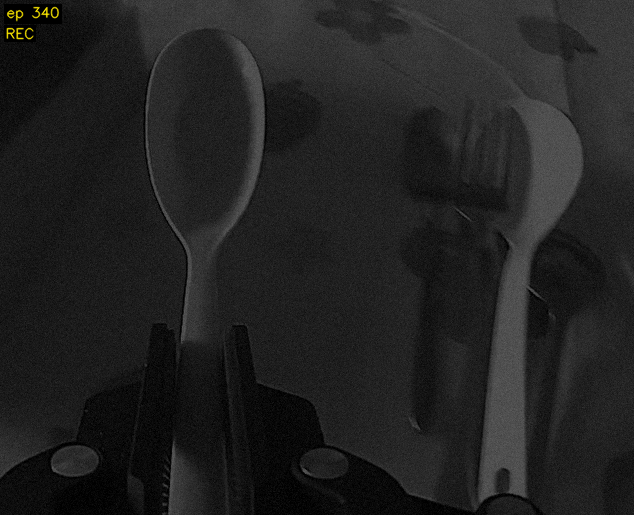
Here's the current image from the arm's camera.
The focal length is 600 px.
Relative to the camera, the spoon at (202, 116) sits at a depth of sixteen centimetres.
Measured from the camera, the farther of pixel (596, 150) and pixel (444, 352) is pixel (596, 150).
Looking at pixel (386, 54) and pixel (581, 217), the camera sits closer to pixel (581, 217).
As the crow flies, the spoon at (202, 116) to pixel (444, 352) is twelve centimetres.
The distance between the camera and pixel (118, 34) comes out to twenty-four centimetres.
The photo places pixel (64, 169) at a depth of twenty-three centimetres.
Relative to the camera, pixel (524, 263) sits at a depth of twenty-two centimetres.
